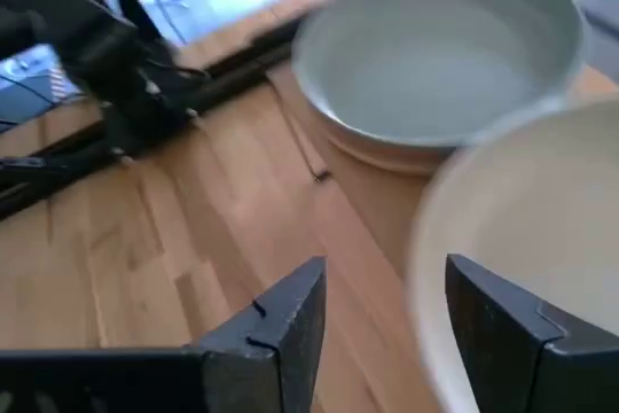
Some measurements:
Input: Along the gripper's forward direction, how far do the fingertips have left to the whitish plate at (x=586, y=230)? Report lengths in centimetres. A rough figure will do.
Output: Estimated 6cm.
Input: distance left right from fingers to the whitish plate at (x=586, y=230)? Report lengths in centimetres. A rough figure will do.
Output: It's 10cm to the right.
